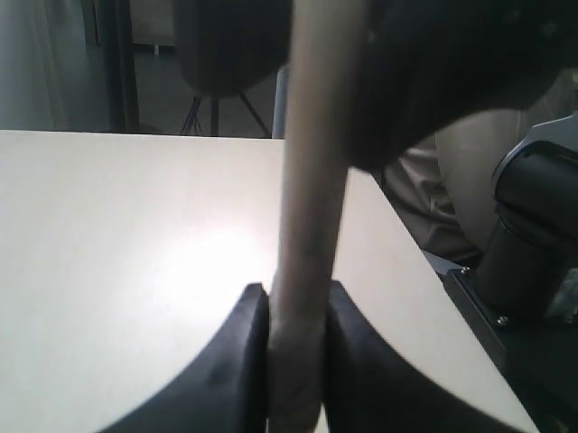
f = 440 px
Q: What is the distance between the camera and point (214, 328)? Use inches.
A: Estimated at 16.3 in.
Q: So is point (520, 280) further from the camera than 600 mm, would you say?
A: Nope.
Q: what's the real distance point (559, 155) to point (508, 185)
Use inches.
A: Close to 1.9 in.
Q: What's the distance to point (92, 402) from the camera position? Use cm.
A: That's 34.0 cm.
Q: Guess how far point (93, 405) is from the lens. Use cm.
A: Somewhere near 33.8 cm.
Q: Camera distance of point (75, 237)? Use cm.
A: I'd estimate 50.4 cm.
